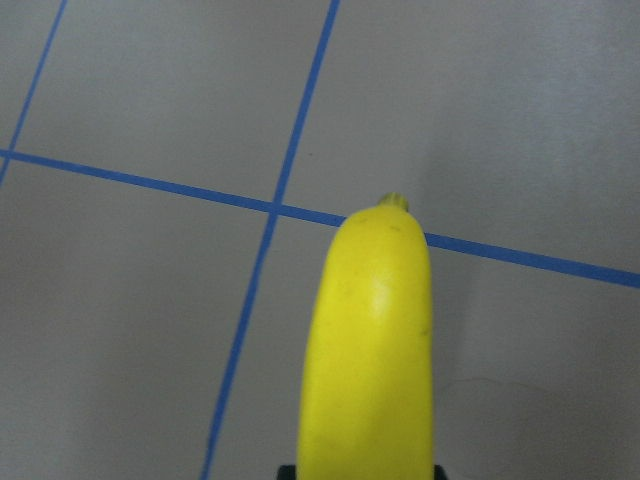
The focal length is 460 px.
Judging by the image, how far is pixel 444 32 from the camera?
0.41 meters

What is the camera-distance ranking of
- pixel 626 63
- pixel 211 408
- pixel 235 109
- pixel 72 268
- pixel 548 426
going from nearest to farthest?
1. pixel 548 426
2. pixel 626 63
3. pixel 211 408
4. pixel 235 109
5. pixel 72 268

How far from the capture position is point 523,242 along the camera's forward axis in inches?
13.73

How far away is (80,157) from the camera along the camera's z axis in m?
0.54

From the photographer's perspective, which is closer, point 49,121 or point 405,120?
point 405,120

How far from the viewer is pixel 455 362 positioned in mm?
347

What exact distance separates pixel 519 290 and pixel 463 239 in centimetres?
5.6

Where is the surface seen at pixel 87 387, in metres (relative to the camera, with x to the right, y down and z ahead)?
(-0.235, 0.151, 0.465)

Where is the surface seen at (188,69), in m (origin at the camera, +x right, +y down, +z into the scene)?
(-0.146, -0.187, 0.509)

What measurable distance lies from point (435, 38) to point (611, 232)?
22.0 centimetres

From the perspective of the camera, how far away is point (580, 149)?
34.9 cm

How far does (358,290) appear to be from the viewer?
126 mm

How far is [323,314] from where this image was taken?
129 mm

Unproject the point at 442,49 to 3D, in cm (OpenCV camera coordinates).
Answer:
(10.8, -16.7, 40.7)

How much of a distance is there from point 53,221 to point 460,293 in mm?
456

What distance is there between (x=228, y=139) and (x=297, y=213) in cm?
11.6

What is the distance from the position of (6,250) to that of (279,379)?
38.9 cm

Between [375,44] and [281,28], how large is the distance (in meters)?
0.11

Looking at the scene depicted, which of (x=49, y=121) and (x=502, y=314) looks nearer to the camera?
(x=502, y=314)

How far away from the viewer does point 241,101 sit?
47.3 cm

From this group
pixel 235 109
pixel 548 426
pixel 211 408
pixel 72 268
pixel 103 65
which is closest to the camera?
pixel 548 426

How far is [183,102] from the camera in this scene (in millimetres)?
501
